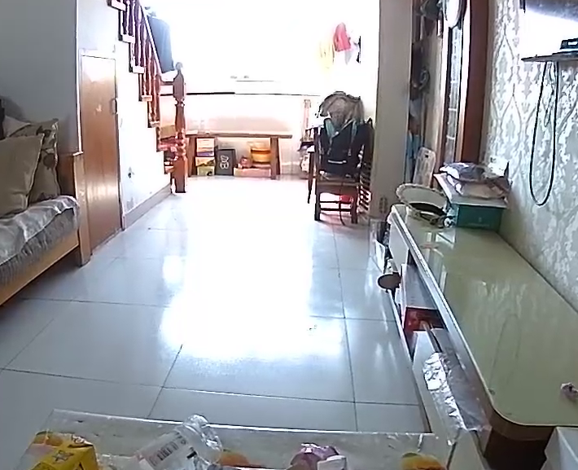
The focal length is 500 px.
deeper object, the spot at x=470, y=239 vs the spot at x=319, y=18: the spot at x=319, y=18
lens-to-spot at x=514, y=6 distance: 1.68 metres
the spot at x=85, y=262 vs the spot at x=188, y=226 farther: the spot at x=188, y=226
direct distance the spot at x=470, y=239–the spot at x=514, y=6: 0.96 metres
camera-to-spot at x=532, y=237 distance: 1.56 metres
